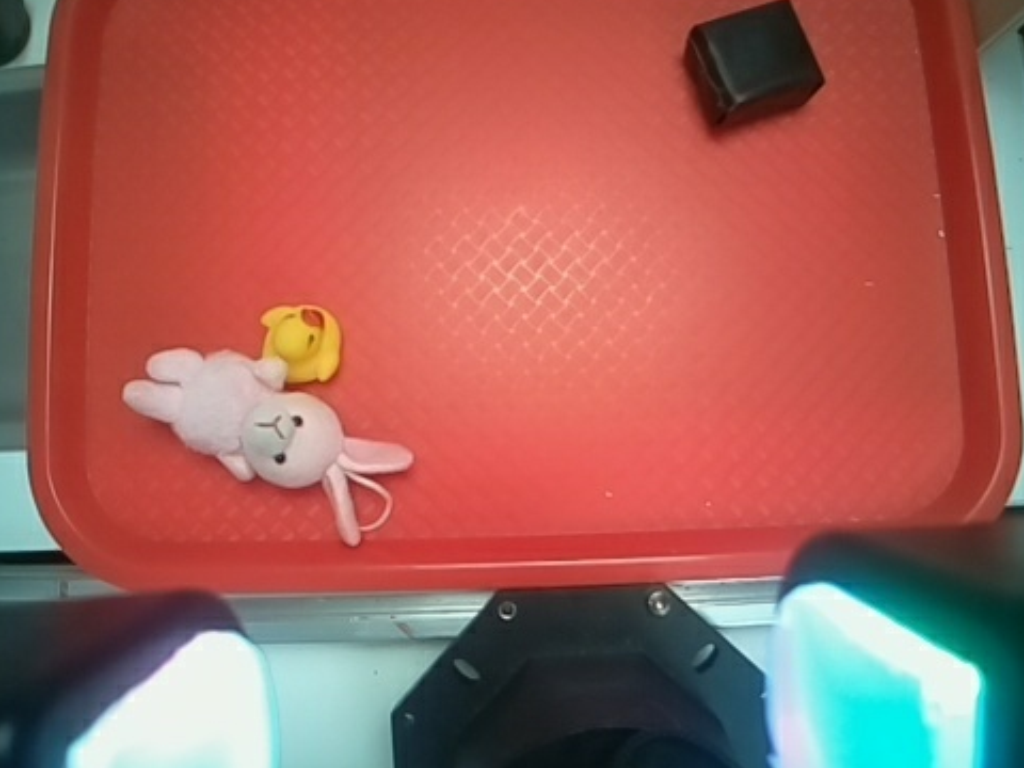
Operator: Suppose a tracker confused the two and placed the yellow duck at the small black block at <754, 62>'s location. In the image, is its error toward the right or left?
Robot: right
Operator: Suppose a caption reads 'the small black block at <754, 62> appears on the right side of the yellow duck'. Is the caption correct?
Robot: yes
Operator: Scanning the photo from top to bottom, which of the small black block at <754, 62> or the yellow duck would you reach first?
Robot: the small black block
